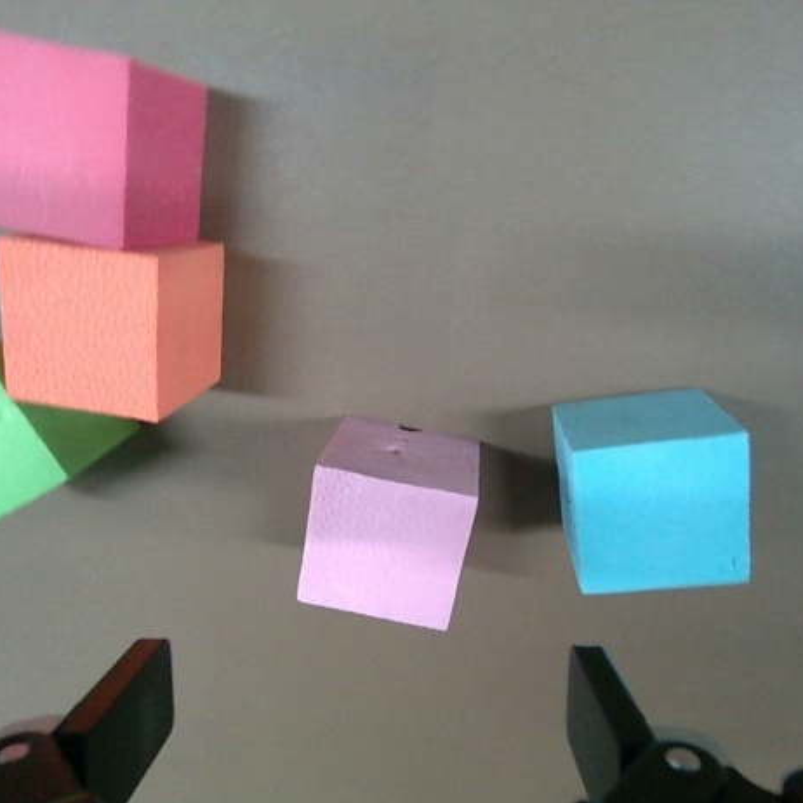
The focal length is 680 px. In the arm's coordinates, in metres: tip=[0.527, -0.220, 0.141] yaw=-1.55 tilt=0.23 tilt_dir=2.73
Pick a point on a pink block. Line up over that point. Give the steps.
Pink block: at (388, 522)
Spot straight below the gripper: (408, 523)
Error right in the picture ~ -0.008 m
Error up in the picture ~ 0.000 m
Picture right, in the arm's axes = (cos(yaw), sin(yaw)) = (cos(-1.55), sin(-1.55)) = (0.021, -1.000)
Picture up, in the arm's axes = (-sin(yaw), cos(yaw)) = (1.000, 0.021)
Move = error right * picture right + error up * picture up = -0.008 * (0.021, -1.000) + 0.000 * (1.000, 0.021) = (0.000, 0.008) m
Goal = tip + move = (0.527, -0.220) + (0.000, 0.008) = (0.527, -0.212) m
Length of the move = sqrt(0.000**2 + 0.008**2) = 0.008 m
Already lined up (within 0.02 m)? 0.008 < 0.02, so yes
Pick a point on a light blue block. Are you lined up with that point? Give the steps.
Light blue block: at (654, 489)
Spot straight below the gripper: (408, 523)
Error right in the picture ~ 0.087 m
Error up in the picture ~ 0.013 m
Picture right, in the arm's axes = (cos(yaw), sin(yaw)) = (cos(-1.55), sin(-1.55)) = (0.021, -1.000)
Picture up, in the arm's axes = (-sin(yaw), cos(yaw)) = (1.000, 0.021)
Move = error right * picture right + error up * picture up = 0.087 * (0.021, -1.000) + 0.013 * (1.000, 0.021) = (0.015, -0.087) m
Goal = tip + move = (0.527, -0.220) + (0.015, -0.087) = (0.542, -0.307) m
Length of the move = sqrt(0.015**2 + (-0.087)**2) = 0.088 m
Lined up (within 0.02 m)? 0.088 >= 0.02, so no
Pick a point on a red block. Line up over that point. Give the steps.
Red block: at (75, 134)
Spot straight below the gripper: (408, 523)
Error right in the picture ~ -0.106 m
Error up in the picture ~ 0.135 m
Picture right, in the arm's axes = (cos(yaw), sin(yaw)) = (cos(-1.55), sin(-1.55)) = (0.021, -1.000)
Picture up, in the arm's axes = (-sin(yaw), cos(yaw)) = (1.000, 0.021)
Move = error right * picture right + error up * picture up = -0.106 * (0.021, -1.000) + 0.135 * (1.000, 0.021) = (0.133, 0.109) m
Goal = tip + move = (0.527, -0.220) + (0.133, 0.109) = (0.660, -0.111) m
Length of the move = sqrt(0.133**2 + 0.109**2) = 0.172 m
Already lined up (within 0.02 m)? 0.172 >= 0.02, so no
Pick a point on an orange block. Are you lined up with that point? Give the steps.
Orange block: at (110, 327)
Spot straight below the gripper: (408, 523)
Error right in the picture ~ -0.104 m
Error up in the picture ~ 0.072 m
Picture right, in the arm's axes = (cos(yaw), sin(yaw)) = (cos(-1.55), sin(-1.55)) = (0.021, -1.000)
Picture up, in the arm's axes = (-sin(yaw), cos(yaw)) = (1.000, 0.021)
Move = error right * picture right + error up * picture up = -0.104 * (0.021, -1.000) + 0.072 * (1.000, 0.021) = (0.070, 0.106) m
Goal = tip + move = (0.527, -0.220) + (0.070, 0.106) = (0.597, -0.114) m
Length of the move = sqrt(0.070**2 + 0.106**2) = 0.127 m
Lined up (within 0.02 m)? 0.127 >= 0.02, so no
